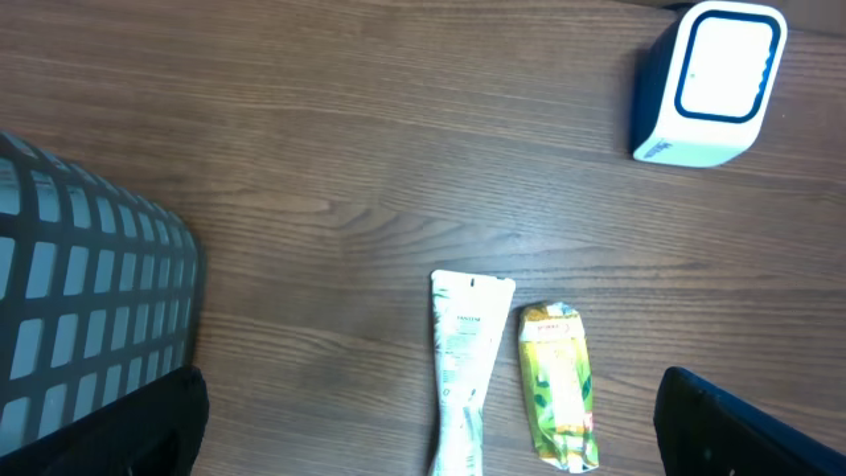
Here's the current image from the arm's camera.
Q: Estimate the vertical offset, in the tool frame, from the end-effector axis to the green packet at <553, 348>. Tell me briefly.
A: Go 6.8 in down.
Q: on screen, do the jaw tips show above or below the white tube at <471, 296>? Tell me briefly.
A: The jaw tips appear below the white tube at <471, 296> in the image.
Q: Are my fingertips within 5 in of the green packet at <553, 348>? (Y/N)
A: N
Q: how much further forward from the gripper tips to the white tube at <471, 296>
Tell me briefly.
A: 10.3 in in the pointing direction.
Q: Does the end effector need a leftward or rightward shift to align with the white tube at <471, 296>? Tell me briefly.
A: It's right for the white tube at <471, 296>.
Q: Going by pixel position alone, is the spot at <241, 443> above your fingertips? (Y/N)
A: N.
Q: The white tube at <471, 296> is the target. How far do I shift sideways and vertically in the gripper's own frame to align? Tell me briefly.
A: Move the gripper 1.7 in right and 5.8 in down.
